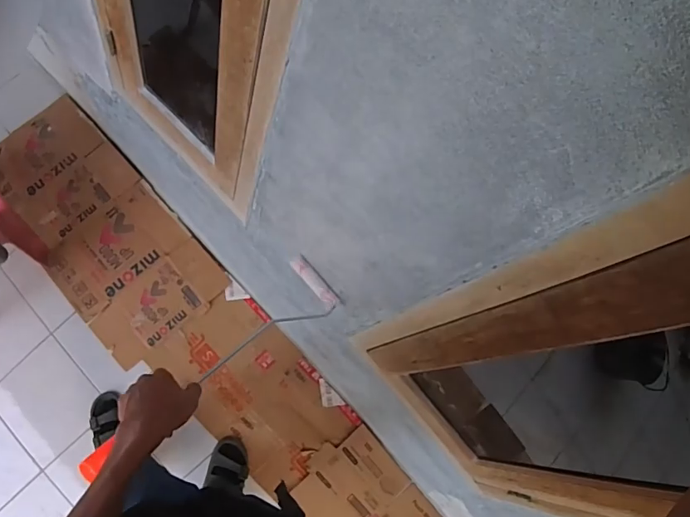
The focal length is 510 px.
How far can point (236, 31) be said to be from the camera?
60.0 cm

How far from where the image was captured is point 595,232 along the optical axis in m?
0.397

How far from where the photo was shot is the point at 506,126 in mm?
404

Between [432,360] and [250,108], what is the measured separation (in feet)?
1.635

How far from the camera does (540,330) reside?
0.541 meters

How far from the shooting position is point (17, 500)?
1177mm

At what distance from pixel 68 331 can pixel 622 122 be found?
150.8 cm

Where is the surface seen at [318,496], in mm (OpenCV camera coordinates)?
(-63, 714, 1428)

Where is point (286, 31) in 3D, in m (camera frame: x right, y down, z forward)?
(-0.055, -0.260, 0.540)

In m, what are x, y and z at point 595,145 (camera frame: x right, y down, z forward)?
(0.188, -0.090, 0.344)

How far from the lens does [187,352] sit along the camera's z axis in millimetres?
1440

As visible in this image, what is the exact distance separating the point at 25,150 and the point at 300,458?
4.473ft

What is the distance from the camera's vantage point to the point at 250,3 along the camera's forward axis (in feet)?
1.770

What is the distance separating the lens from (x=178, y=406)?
1.677 feet

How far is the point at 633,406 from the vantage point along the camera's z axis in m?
1.784
